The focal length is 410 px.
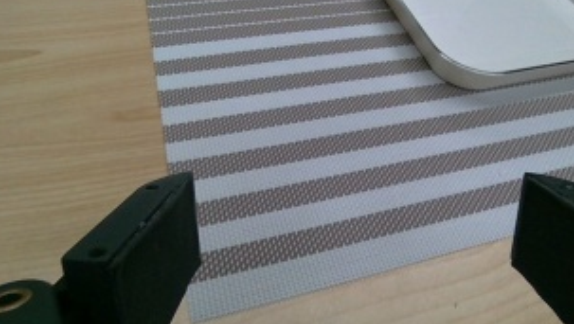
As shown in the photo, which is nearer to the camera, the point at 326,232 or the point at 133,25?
the point at 326,232

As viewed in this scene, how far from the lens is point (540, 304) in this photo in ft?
0.515

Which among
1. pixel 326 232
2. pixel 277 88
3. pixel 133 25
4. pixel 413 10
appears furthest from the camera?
pixel 413 10

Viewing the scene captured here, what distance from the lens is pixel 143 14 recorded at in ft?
0.812

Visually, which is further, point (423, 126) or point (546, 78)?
point (546, 78)

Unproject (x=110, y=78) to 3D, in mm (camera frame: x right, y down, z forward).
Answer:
(-89, -42, 217)

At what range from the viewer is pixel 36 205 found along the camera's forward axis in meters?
0.175

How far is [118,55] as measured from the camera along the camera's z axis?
0.744 feet

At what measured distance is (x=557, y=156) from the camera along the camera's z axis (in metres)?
0.201

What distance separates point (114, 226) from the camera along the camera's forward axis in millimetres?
75

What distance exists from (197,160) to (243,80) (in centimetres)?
5.5

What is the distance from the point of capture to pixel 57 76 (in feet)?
0.709

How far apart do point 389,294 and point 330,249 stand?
0.029m

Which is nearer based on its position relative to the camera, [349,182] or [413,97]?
[349,182]

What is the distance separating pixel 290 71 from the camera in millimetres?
226

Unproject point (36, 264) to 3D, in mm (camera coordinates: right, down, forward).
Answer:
(-93, 39, 160)

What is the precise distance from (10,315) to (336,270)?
12.0 cm

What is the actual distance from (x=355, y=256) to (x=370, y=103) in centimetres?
8.7

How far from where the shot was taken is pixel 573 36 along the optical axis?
261 mm

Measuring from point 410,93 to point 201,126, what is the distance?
111 mm

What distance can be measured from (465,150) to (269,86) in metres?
0.106

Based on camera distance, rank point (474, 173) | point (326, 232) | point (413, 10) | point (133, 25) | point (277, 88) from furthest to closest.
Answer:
point (413, 10) → point (133, 25) → point (277, 88) → point (474, 173) → point (326, 232)

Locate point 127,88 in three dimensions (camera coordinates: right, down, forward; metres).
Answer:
(-0.079, -0.037, 0.214)
